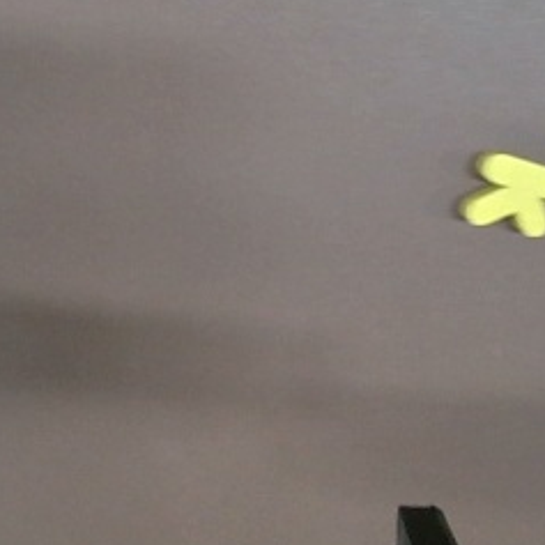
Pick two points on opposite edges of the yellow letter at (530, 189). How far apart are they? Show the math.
Actual size ≈ 2.1 cm
Edge pixels: (520, 233), (537, 161)
Size in the image = √((537 − 520)² + (233 − 161)²) = 74 px
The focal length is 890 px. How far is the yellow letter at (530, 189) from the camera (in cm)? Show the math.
Distance = focal length × actual size ÷ size in the image = 890 × 2.1 ÷ 74 = 25.3 cm
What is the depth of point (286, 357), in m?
0.273
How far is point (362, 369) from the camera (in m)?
0.275
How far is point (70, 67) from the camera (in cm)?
24.9
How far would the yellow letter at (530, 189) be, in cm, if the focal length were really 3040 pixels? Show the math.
Distance = focal length × actual size ÷ size in the image = 3040 × 2.1 ÷ 74 = 86.3 cm
